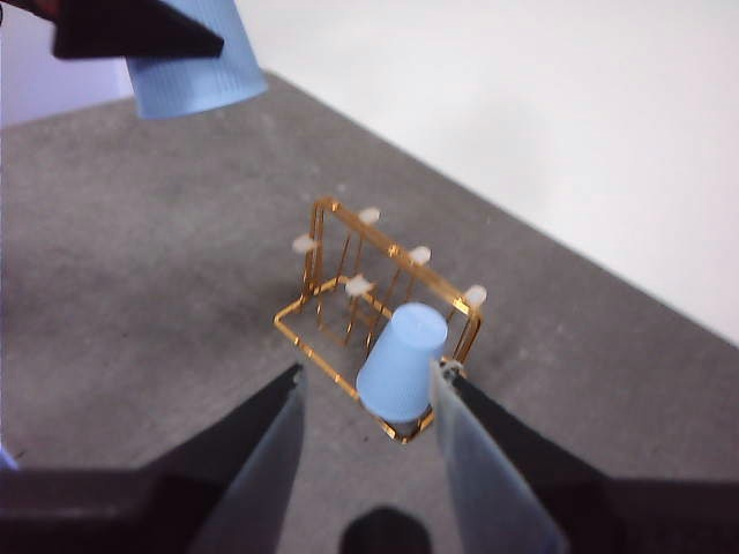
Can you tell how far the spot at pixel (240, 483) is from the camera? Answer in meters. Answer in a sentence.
The estimated depth of the spot at pixel (240, 483) from the camera is 0.080 meters.
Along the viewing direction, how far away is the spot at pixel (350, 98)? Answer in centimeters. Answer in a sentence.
The spot at pixel (350, 98) lies at roughly 102.2 centimeters from the camera.
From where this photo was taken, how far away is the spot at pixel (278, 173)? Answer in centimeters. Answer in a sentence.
Looking through the camera, the spot at pixel (278, 173) is about 86.4 centimeters away.
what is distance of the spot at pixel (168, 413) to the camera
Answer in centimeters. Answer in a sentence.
The range from the camera to the spot at pixel (168, 413) is 53.8 centimeters.
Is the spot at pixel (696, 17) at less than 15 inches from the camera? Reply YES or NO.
NO
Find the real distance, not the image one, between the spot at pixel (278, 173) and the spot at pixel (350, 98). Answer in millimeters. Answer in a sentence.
The actual distance between the spot at pixel (278, 173) and the spot at pixel (350, 98) is close to 262 millimeters.
